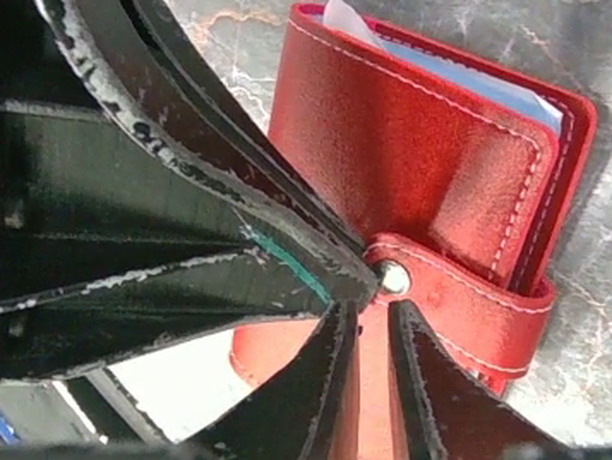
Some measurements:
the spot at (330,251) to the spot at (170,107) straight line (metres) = 0.049
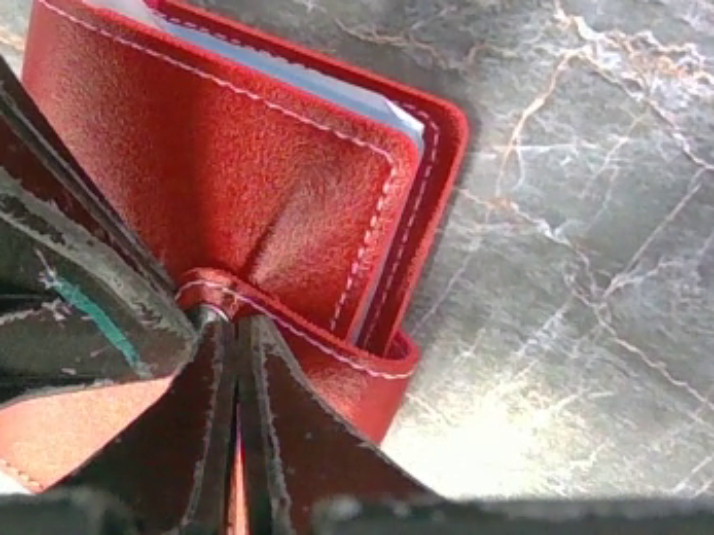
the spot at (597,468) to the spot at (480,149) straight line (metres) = 0.058
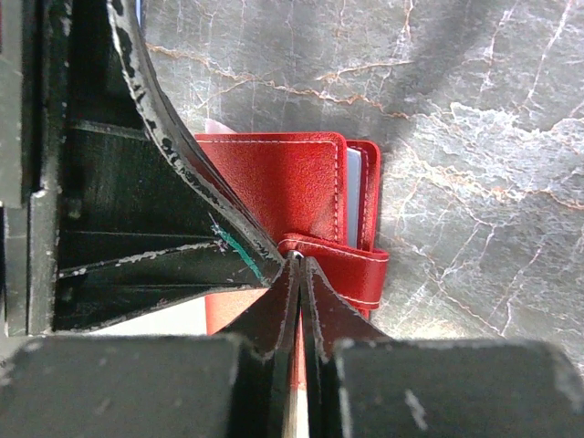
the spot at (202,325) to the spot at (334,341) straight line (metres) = 0.152
